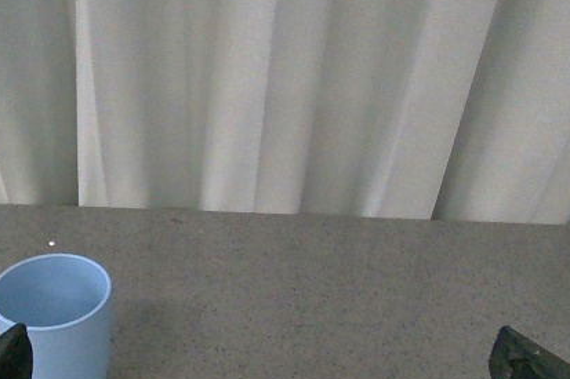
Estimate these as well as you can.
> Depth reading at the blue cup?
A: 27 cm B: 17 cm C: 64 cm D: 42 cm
D
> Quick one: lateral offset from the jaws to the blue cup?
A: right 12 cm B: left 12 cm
B
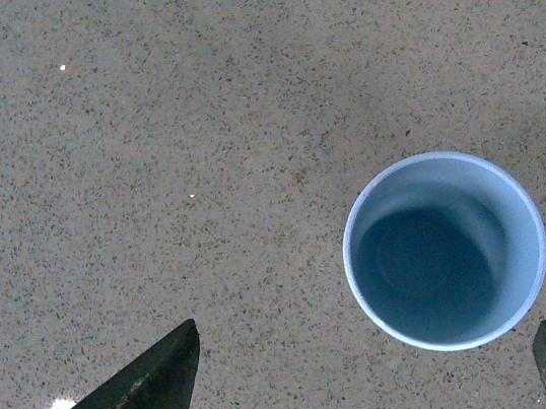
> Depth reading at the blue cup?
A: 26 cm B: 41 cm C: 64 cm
A
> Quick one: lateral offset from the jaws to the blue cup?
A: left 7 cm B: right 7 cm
B
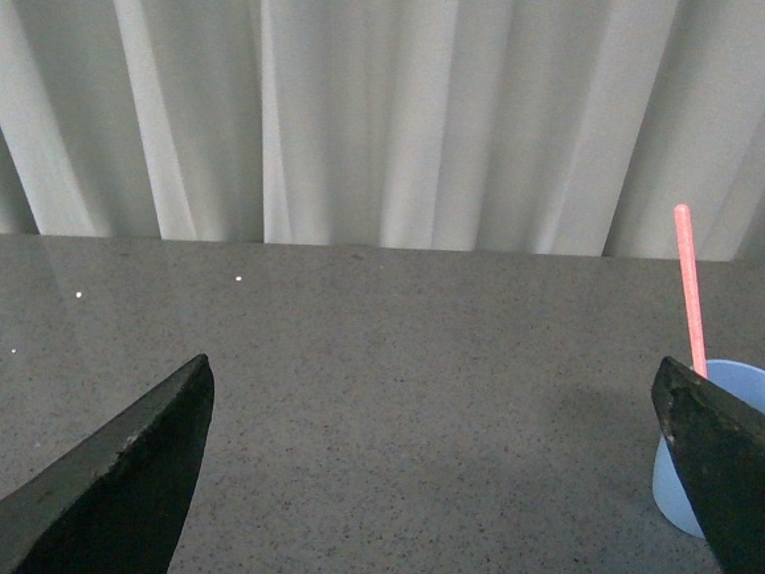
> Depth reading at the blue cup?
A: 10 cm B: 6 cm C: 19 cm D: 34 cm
D
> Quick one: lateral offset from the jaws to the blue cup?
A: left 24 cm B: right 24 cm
B
